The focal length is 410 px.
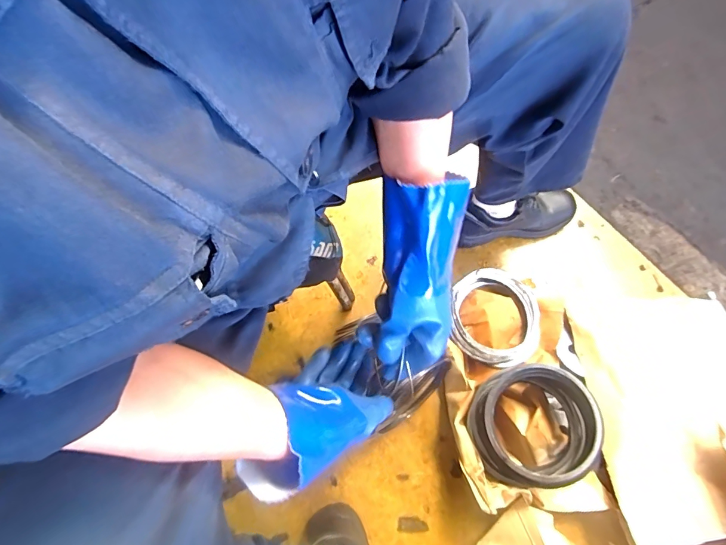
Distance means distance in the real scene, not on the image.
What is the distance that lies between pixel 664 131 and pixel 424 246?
821mm

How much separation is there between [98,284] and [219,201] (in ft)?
0.183

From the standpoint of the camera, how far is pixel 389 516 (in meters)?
0.666

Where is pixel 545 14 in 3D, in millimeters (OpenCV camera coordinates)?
(176, -248, 380)

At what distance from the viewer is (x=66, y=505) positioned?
0.269 meters

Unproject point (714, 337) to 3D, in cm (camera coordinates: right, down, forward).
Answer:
(65.7, 12.0, 71.7)

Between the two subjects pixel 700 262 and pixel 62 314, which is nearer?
pixel 62 314

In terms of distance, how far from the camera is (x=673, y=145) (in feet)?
2.785

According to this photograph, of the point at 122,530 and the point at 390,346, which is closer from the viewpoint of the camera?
the point at 122,530

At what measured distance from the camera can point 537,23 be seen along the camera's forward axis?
0.383 meters

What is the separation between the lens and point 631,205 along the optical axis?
0.832 meters

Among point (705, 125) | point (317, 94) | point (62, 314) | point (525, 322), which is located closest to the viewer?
point (62, 314)

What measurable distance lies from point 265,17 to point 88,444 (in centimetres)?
25.4

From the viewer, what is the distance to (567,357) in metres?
0.709

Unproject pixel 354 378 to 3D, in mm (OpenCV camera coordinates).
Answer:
(-8, 137, 526)

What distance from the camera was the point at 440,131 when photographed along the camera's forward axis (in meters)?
0.376

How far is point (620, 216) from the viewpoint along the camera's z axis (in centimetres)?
82.6

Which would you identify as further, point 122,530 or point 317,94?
point 122,530

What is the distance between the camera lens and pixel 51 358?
0.542ft

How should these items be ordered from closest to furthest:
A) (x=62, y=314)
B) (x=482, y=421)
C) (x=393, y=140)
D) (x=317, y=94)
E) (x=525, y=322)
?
(x=62, y=314) < (x=317, y=94) < (x=393, y=140) < (x=482, y=421) < (x=525, y=322)

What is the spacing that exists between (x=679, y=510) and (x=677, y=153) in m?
0.715

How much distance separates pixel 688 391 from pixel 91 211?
0.856m

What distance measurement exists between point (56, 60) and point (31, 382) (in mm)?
120
